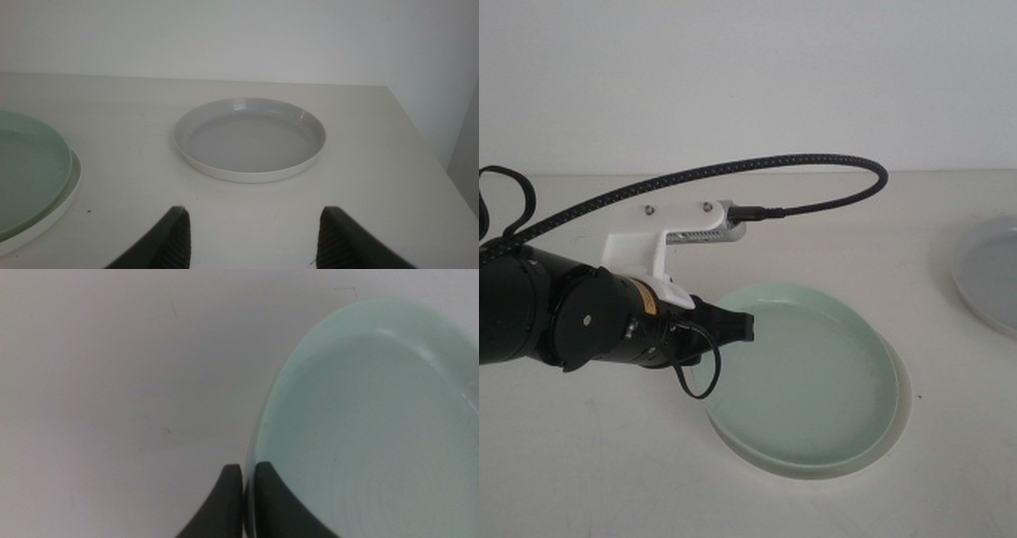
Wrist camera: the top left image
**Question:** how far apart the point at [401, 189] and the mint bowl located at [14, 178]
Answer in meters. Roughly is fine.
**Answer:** Just about 0.41 meters.

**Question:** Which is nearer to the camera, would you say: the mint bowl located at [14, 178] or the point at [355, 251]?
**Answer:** The nearer one is the point at [355, 251].

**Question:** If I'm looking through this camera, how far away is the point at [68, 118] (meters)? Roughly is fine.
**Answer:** Roughly 0.52 meters from the viewpoint.

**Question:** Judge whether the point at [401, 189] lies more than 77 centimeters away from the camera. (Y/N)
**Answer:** N.

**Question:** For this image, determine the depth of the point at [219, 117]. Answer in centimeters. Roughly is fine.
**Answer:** I'd say 52 centimeters.

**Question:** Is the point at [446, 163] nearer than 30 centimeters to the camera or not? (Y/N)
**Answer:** N.

